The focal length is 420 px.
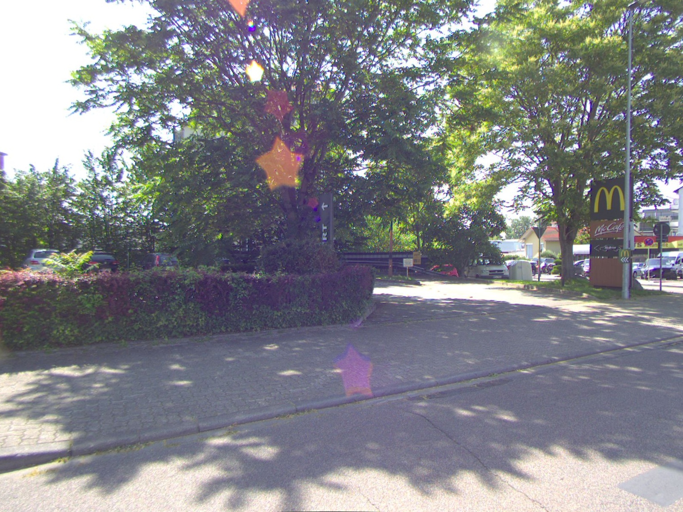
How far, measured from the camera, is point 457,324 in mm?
9118

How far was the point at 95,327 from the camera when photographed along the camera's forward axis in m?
6.33

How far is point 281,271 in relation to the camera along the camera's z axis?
8126mm

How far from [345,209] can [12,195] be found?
23.6m

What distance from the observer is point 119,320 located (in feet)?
21.3

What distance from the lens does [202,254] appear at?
12021 millimetres

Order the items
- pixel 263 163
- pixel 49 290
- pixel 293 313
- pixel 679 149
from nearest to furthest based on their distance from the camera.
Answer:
1. pixel 49 290
2. pixel 293 313
3. pixel 263 163
4. pixel 679 149

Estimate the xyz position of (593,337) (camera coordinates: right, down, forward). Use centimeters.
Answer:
(490, 153, 829)

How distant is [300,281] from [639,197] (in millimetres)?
16639

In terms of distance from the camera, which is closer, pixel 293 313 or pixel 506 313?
pixel 293 313

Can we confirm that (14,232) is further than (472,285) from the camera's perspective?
Yes

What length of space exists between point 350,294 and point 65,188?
25341mm

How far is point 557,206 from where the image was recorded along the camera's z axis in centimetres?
1939

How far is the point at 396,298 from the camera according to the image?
13.9 m

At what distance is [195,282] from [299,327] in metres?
2.16

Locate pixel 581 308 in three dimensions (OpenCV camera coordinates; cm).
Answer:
(679, 142, 1204)

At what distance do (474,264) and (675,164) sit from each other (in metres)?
11.8

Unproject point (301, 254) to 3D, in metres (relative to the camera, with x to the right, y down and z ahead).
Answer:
(-0.87, -0.03, 9.09)

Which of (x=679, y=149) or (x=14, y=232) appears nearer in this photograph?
(x=679, y=149)

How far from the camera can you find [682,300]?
14.1 metres

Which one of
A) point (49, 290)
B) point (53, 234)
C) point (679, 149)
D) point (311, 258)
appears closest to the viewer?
point (49, 290)

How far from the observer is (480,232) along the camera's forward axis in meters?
28.3

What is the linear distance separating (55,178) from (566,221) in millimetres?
30109
